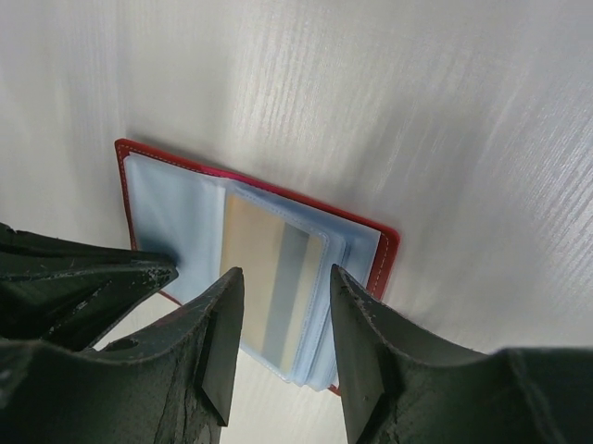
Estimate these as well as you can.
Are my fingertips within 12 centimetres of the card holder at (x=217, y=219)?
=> yep
